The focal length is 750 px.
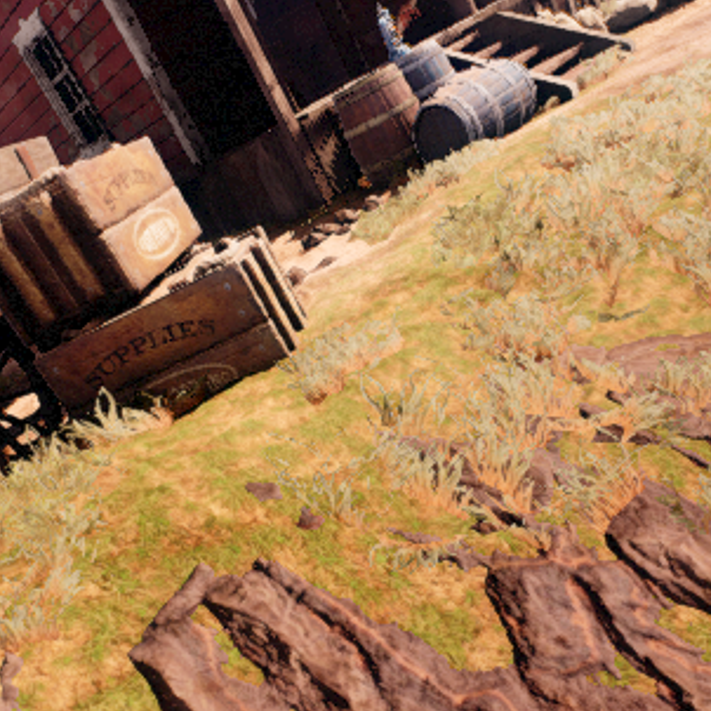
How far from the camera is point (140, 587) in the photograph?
6.57 feet

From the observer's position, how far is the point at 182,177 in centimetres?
886

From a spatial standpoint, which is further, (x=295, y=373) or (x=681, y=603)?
(x=295, y=373)

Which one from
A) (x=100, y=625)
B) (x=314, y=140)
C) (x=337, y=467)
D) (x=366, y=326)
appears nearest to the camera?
(x=100, y=625)

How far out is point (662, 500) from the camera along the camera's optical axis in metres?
2.29

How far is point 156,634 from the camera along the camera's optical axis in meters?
1.90

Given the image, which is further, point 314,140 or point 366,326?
point 314,140

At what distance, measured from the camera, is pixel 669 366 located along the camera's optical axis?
104 inches

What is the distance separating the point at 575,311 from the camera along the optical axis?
3.17 meters

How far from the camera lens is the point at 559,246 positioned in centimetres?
369

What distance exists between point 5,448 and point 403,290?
9.76 ft

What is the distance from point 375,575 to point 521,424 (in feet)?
2.39

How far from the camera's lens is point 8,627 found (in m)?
1.90

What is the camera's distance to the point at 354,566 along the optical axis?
214 cm

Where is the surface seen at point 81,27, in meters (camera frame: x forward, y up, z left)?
(8.69, 3.68, 3.11)

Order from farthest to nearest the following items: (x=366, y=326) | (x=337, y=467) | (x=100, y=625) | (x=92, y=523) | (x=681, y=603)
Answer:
(x=366, y=326), (x=337, y=467), (x=92, y=523), (x=681, y=603), (x=100, y=625)

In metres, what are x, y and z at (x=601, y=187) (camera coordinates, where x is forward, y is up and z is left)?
(3.94, 0.85, -1.26)

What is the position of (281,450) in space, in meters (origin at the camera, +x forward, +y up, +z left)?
(2.50, -0.33, 0.25)

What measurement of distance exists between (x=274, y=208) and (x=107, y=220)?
4.92 metres

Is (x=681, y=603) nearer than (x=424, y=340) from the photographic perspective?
Yes

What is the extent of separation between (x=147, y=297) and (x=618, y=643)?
254cm

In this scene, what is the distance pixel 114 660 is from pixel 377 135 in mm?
5484

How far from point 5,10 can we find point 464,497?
9.85m
